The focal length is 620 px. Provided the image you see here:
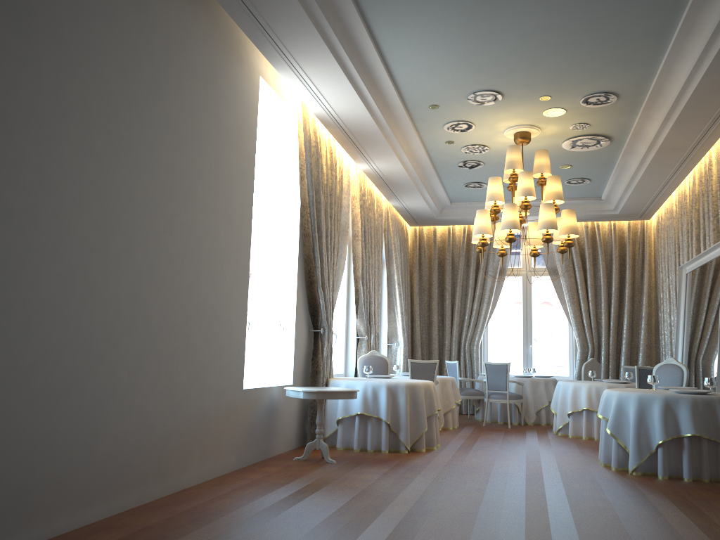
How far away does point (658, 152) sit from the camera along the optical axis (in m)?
8.71

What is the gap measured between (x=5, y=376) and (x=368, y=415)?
471 centimetres

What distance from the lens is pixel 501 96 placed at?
24.8 feet

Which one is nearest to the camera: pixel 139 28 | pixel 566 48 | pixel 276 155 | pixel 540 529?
pixel 540 529

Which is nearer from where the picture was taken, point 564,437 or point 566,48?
point 566,48

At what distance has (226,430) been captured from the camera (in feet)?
19.1

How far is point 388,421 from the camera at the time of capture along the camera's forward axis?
7.41 meters

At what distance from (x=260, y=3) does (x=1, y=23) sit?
7.89ft

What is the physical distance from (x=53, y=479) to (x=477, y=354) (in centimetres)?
1029

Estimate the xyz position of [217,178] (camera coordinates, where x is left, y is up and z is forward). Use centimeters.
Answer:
(130, 83, 571)

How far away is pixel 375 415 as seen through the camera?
750cm

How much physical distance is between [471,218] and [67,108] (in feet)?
33.0

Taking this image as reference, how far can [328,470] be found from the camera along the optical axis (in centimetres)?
617

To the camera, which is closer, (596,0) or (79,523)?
(79,523)

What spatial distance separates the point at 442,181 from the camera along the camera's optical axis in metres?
11.3

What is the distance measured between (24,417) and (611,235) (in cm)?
1199

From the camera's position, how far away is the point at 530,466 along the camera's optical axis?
22.1ft

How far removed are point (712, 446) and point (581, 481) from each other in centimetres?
145

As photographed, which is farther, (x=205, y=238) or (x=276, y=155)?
(x=276, y=155)

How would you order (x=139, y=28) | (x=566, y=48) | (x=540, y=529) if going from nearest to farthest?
(x=540, y=529) < (x=139, y=28) < (x=566, y=48)

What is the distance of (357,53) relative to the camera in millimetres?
6478

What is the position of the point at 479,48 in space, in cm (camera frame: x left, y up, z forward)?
(-124, 230, 646)

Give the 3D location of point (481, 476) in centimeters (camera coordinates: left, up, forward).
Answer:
(-118, -201, 606)
